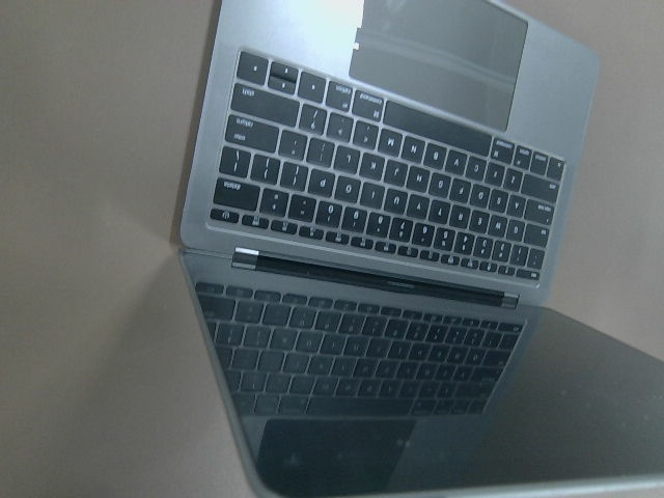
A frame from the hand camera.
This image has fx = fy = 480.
Query: Please tell me the depth of pixel (632,233) as seen from the camera.
A) 0.47 metres B) 0.27 metres
Result: A) 0.47 metres
Query: Please tell me the depth of pixel (214,189) as seen from the camera.
A) 0.30 metres B) 0.15 metres
Result: A) 0.30 metres
Query: Please tell me the depth of pixel (286,19) as seen from the camera.
A) 1.05 metres B) 0.57 metres C) 0.31 metres D) 1.93 metres
Result: C) 0.31 metres
